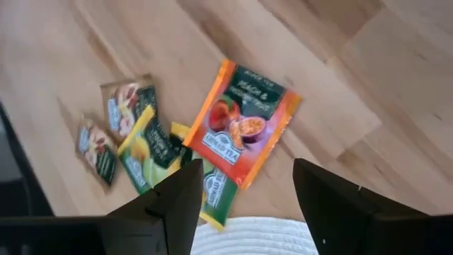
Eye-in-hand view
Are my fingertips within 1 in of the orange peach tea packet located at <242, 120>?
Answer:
No
